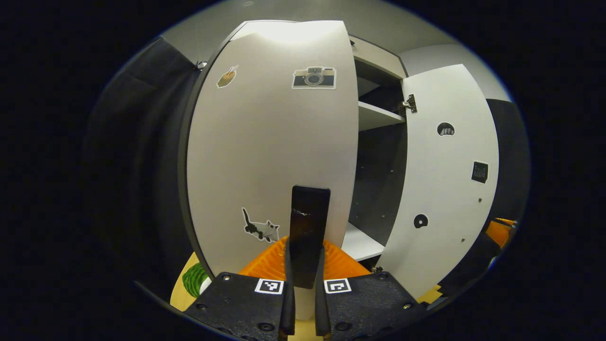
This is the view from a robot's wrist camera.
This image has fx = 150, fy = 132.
1. What's the distance to point (377, 256) from the camera position?
A) 22 cm
B) 7 cm
C) 38 cm
D) 12 cm
C) 38 cm
2. From this vantage point, how far off is point (264, 146)?
A) 8 cm
B) 4 cm
C) 15 cm
D) 2 cm
C) 15 cm
3. farther from camera: point (192, 220) or point (256, 168)?
A) point (256, 168)
B) point (192, 220)
B) point (192, 220)
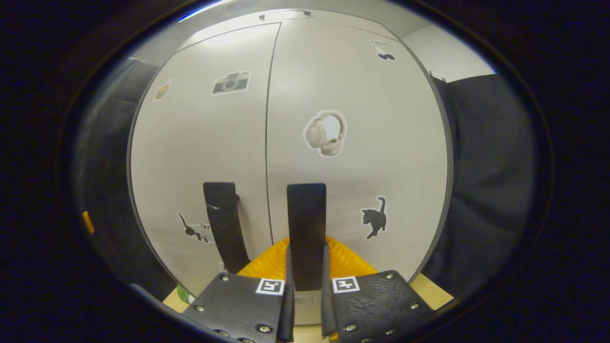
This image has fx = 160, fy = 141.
4. What's the distance to point (282, 156) from the camera position?
A) 54 cm
B) 28 cm
C) 14 cm
C) 14 cm
5. From this vantage point, how far off is point (341, 215)?
A) 31 cm
B) 3 cm
C) 7 cm
D) 15 cm
D) 15 cm
6. farther from camera: point (366, 208) or point (350, 279)?
A) point (350, 279)
B) point (366, 208)
B) point (366, 208)
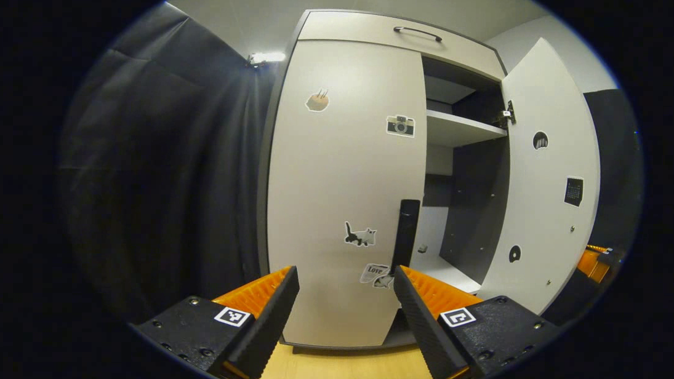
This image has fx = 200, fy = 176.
7. What's the distance to point (398, 96) from the camera position?
A) 28 cm
B) 20 cm
A) 28 cm
8. From this vantage point, how far off is point (341, 34)?
A) 27 cm
B) 43 cm
C) 66 cm
D) 18 cm
A) 27 cm
9. farther from camera: point (470, 172) or point (453, 297)?
A) point (470, 172)
B) point (453, 297)
A) point (470, 172)
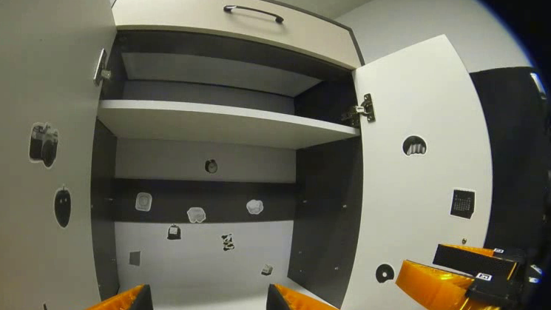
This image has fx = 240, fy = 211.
10. What's the distance to point (355, 214) from the camera position?
A) 45 cm
B) 87 cm
C) 24 cm
D) 12 cm
A) 45 cm
11. From this vantage point, how far off is point (311, 215)?
A) 60 cm
B) 38 cm
C) 95 cm
A) 60 cm
12. farther from camera: point (115, 44) or point (197, 297)?
A) point (197, 297)
B) point (115, 44)
A) point (197, 297)
